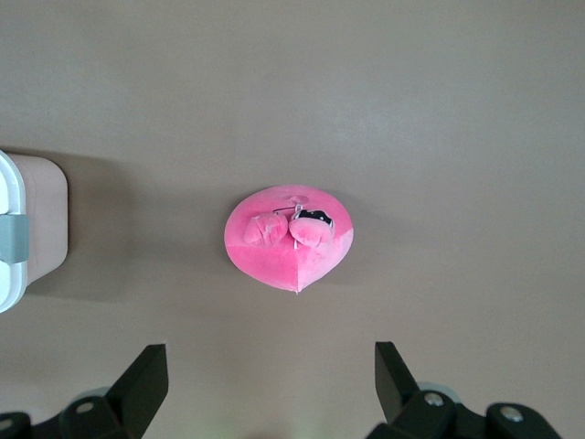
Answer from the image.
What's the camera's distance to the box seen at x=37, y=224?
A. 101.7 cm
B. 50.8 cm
B
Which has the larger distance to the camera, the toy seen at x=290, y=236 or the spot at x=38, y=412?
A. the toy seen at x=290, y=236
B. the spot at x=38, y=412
B
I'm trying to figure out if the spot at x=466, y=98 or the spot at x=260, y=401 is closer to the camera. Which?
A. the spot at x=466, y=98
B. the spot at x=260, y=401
A
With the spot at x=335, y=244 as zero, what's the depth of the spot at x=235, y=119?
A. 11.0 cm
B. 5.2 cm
A
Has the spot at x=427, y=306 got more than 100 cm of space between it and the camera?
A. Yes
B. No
B
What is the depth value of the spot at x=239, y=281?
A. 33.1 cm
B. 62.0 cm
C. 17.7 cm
B
